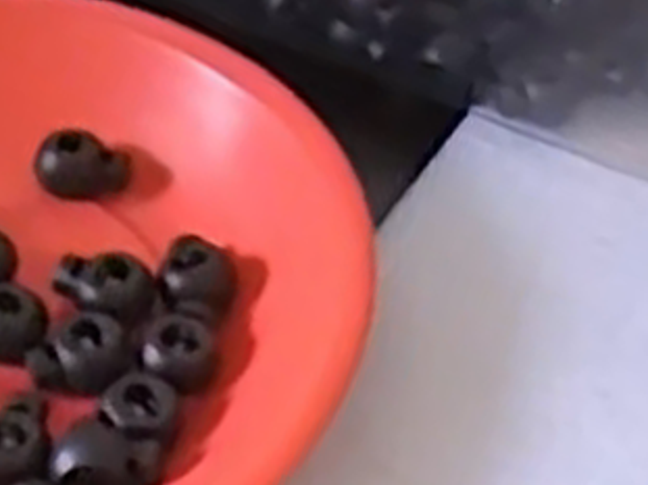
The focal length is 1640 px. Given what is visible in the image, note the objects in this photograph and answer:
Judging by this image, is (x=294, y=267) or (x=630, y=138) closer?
(x=294, y=267)

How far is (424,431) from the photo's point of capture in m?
0.351

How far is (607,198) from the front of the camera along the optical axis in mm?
408

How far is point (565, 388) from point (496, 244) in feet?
0.155

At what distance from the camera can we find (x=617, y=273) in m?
0.390

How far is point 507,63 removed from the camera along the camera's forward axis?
1.401 ft

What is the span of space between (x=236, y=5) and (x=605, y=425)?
0.165 m

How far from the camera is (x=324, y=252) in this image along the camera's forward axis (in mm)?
376

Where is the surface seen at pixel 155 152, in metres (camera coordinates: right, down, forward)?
(-0.042, -0.022, 0.418)

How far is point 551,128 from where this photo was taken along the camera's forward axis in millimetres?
421

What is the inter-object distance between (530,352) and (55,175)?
4.96 inches

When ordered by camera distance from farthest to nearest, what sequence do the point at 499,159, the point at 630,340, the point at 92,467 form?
the point at 499,159 → the point at 630,340 → the point at 92,467

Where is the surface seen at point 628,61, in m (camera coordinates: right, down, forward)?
(0.080, -0.048, 0.428)

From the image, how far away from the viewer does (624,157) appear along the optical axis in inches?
16.37

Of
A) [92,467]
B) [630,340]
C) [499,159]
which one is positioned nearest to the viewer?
[92,467]

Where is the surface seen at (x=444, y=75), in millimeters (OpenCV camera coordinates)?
(31, -43, 426)

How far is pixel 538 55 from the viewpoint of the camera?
42.8 cm

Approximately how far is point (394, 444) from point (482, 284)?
56 millimetres

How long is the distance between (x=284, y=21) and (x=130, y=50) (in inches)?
1.75

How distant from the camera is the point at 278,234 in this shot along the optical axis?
1.276ft

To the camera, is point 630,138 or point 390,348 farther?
point 630,138

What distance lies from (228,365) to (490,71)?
112 millimetres

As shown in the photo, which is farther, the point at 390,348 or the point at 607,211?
the point at 607,211
